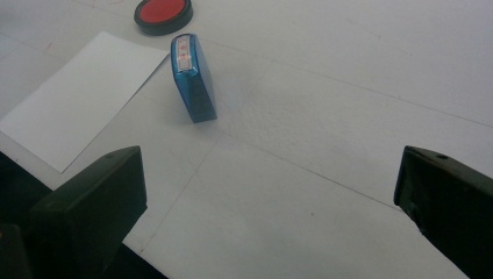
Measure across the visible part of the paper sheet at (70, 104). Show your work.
Physical size ≈ 14.9 cm
Opposite edges: (29, 149), (129, 42)
Apparent size = sqrt((129 - 29)^2 + (149 - 42)^2) = 146 px
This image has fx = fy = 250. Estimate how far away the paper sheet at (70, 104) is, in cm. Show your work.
Distance from the camera = focal length * physical size / apparent size = 250 * 14.9 / 146 = 25.5 cm
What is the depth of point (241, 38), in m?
0.27
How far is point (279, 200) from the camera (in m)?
0.18
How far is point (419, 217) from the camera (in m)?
0.08
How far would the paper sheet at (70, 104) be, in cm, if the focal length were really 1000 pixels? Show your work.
Distance from the camera = focal length * physical size / apparent size = 1000 * 14.9 / 146 = 102.1 cm
